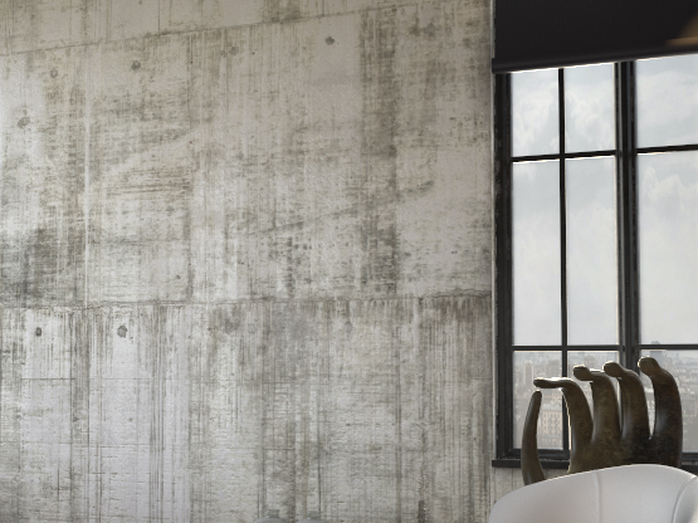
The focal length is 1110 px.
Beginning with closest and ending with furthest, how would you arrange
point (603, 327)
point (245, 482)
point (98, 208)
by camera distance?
point (603, 327) → point (245, 482) → point (98, 208)

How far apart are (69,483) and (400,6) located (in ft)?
11.3

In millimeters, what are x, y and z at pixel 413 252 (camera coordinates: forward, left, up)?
(6189, -354, 51)

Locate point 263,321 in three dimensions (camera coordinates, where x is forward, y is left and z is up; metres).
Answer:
(6.44, 0.50, -0.35)

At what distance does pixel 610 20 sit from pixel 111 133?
304cm

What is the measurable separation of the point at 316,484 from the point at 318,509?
0.14 m

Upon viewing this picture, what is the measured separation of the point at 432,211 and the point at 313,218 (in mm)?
698

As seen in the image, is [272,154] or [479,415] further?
[272,154]

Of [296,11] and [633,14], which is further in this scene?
[296,11]

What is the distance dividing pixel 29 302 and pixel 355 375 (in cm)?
222

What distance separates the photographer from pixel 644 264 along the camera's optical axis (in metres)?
5.88

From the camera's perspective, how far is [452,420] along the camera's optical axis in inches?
237

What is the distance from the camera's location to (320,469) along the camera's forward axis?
245 inches

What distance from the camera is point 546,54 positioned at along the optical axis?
5.95 meters

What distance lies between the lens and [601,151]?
602 centimetres

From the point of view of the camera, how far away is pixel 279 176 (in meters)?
6.51

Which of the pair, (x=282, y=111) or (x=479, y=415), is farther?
(x=282, y=111)

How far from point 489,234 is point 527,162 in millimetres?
457

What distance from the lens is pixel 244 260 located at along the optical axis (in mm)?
6518

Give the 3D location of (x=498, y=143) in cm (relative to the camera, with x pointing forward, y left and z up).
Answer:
(617, -82, 64)

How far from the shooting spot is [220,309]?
653cm

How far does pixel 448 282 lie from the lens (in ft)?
20.0

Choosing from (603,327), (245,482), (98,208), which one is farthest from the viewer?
(98,208)
